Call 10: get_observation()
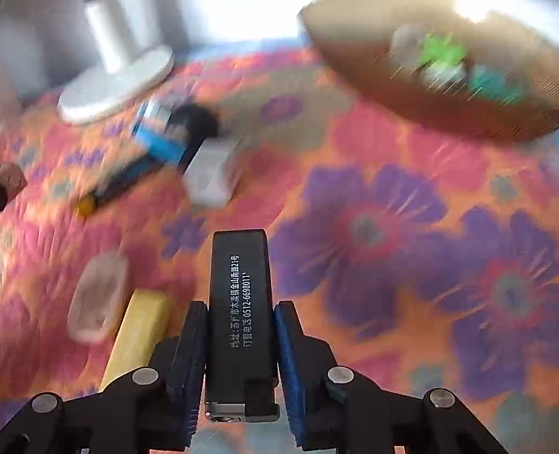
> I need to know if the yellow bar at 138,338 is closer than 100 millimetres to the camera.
no
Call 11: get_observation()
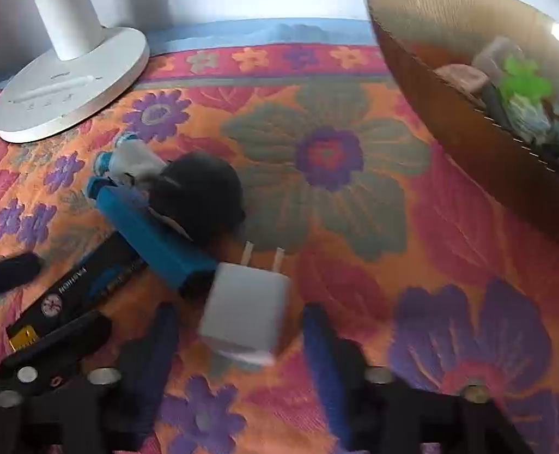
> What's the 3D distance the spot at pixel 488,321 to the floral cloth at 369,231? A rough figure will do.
71 millimetres
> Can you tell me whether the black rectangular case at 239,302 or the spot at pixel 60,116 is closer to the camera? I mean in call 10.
the black rectangular case at 239,302
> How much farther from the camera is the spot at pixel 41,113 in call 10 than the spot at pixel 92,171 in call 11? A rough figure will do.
172 millimetres
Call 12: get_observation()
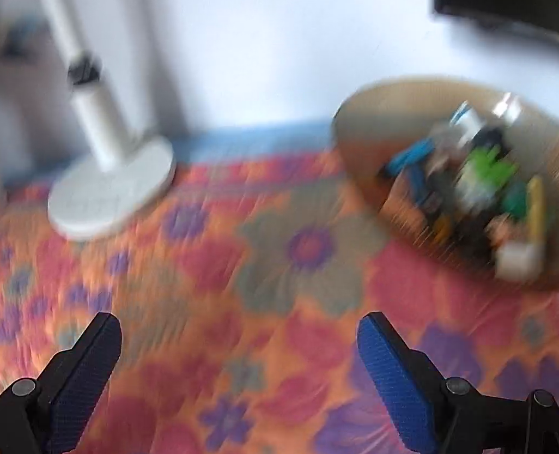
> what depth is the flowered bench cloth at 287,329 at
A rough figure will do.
210 millimetres
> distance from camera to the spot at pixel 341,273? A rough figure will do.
237 millimetres
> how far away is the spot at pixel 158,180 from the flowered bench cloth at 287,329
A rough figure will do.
196 millimetres
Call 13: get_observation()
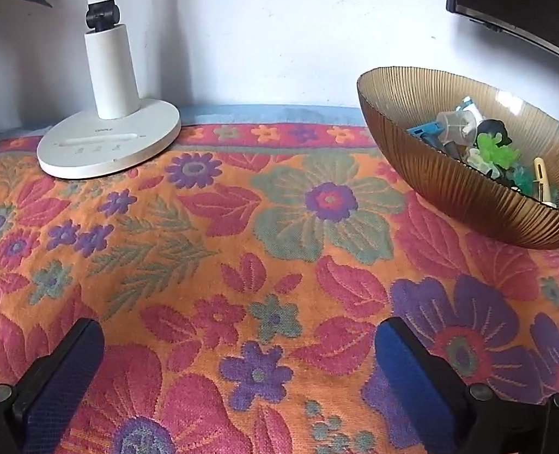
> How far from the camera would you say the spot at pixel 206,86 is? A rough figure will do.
391 millimetres
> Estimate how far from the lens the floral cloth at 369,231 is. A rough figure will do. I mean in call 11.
151 millimetres
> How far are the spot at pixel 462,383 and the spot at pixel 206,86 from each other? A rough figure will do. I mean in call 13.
410 millimetres
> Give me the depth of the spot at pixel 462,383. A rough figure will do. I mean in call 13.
73 millimetres
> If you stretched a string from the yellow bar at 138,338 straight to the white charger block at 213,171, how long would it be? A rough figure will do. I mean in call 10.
107 millimetres
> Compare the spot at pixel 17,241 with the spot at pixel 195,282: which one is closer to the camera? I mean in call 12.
the spot at pixel 195,282
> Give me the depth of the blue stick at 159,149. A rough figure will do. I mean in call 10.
234 millimetres
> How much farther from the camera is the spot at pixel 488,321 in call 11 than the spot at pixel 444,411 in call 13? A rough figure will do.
59 millimetres
